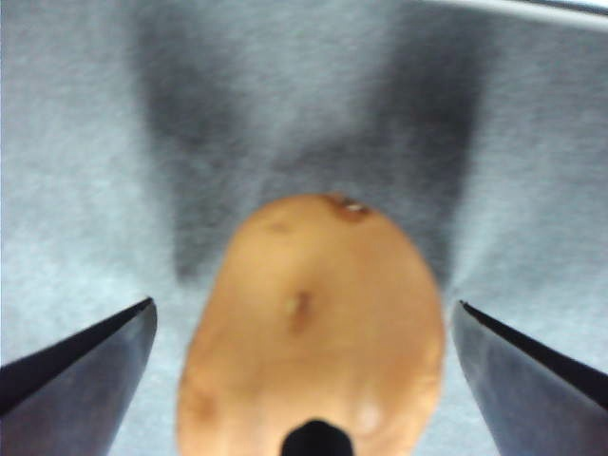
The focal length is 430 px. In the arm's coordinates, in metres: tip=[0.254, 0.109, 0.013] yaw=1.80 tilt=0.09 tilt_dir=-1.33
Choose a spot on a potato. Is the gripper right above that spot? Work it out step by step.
Potato: at (321, 325)
Going straight down, the gripper lands at: (311, 309)
Gap right in the picture ≈ 0.005 m
Gap up in the picture ≈ 0.016 m, after correcting for the viewing angle (in raw pixels, the point is below the landing spot)
Picture right, in the arm's axes = (cos(yaw), sin(yaw)) = (cos(1.80), sin(1.80)) = (-0.227, 0.974)
Picture up, in the arm's axes = (-sin(yaw), cos(yaw)) = (-0.974, -0.227)
Move = gap right · picture right + gap up · picture up = 0.005 · (-0.227, 0.974) + 0.016 · (-0.974, -0.227) = (-0.017, 0.001) m
Target = tip + move = (0.254, 0.109) + (-0.017, 0.001) = (0.237, 0.110) m
Distance to move = √((-0.017)² + 0.001²) = 0.017 m
Lined up (within 0.02 m)? 0.017 < 0.02, so yes
